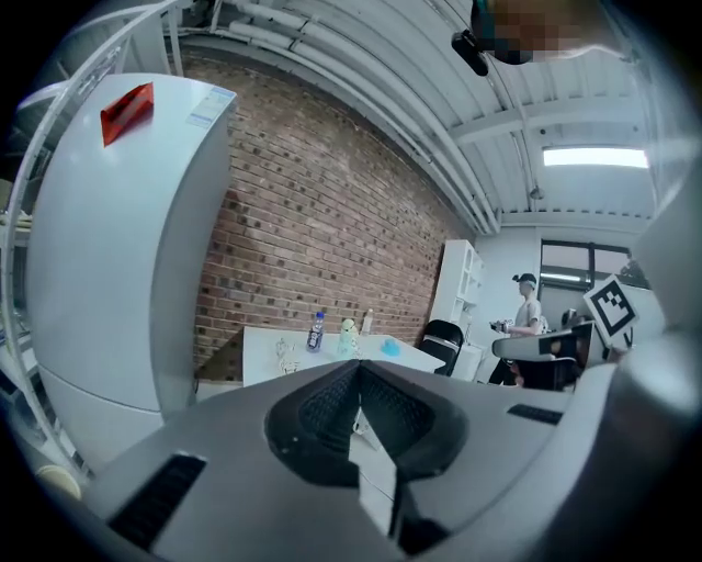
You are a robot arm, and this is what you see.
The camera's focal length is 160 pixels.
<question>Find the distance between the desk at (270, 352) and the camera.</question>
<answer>That's 659mm.</answer>
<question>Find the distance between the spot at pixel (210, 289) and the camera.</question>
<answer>That's 710mm.</answer>
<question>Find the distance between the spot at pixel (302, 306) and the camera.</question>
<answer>That's 1018mm.</answer>
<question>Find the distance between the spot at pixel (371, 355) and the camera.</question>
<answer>That's 949mm.</answer>
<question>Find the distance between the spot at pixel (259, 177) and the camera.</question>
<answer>That's 768mm.</answer>
